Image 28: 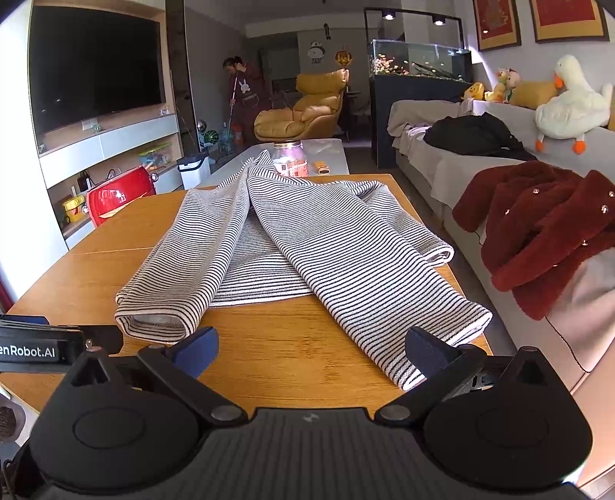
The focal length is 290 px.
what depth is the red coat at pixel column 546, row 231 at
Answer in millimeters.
Close to 422 millimeters.

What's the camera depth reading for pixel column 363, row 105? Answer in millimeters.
Close to 4569 millimeters.

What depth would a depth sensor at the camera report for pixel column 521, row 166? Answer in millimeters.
Close to 669 millimeters.

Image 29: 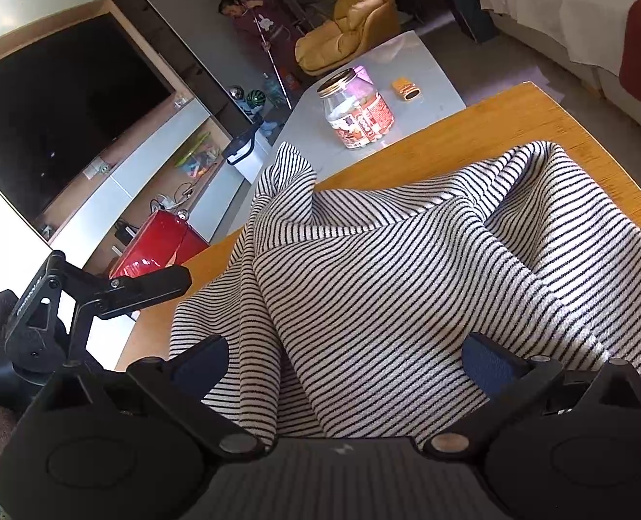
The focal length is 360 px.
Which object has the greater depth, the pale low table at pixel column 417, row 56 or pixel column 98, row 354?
Pixel column 98, row 354, I'd say.

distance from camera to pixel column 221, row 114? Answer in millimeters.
It's roughly 2763 millimeters from the lens.

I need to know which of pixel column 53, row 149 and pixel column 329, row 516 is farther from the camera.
It's pixel column 53, row 149.

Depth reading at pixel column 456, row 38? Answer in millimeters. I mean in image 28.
Pixel column 456, row 38 sits about 2061 millimeters away.

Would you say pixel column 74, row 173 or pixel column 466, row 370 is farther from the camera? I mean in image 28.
Pixel column 74, row 173, by depth.

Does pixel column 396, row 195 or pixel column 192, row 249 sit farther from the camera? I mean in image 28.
Pixel column 396, row 195 is farther.

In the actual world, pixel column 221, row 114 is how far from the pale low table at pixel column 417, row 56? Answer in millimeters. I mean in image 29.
About 2223 millimeters, straight-line.

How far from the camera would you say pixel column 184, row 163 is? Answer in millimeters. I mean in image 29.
2517 millimeters or so.

